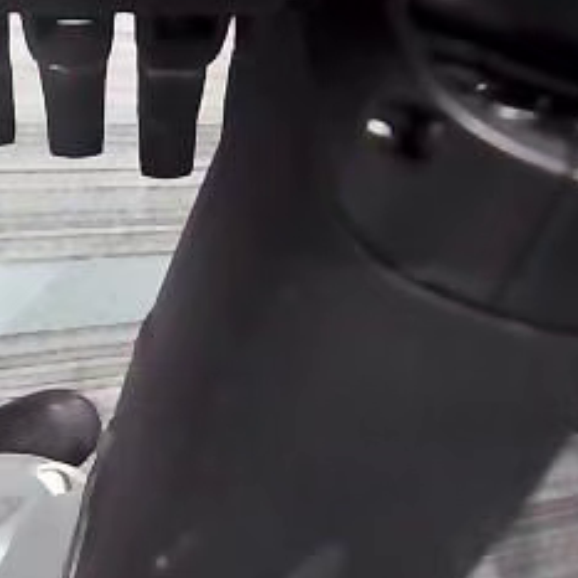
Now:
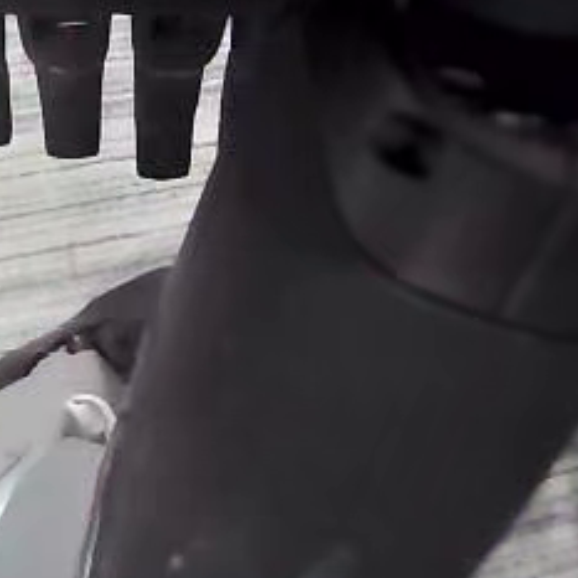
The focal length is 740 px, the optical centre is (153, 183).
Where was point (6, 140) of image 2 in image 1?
on the gripper
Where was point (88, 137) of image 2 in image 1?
on the gripper
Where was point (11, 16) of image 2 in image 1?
on the gripper
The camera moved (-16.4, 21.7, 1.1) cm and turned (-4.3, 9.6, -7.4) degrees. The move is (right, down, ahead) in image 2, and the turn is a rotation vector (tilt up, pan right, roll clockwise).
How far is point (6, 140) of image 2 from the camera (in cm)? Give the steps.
Same point in image 1: it moves with the camera, so can't triangulate
Estimated depth ≈ 6.2 cm
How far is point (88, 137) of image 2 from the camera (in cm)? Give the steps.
Same point in image 1: it moves with the camera, so can't triangulate
Estimated depth ≈ 7.8 cm
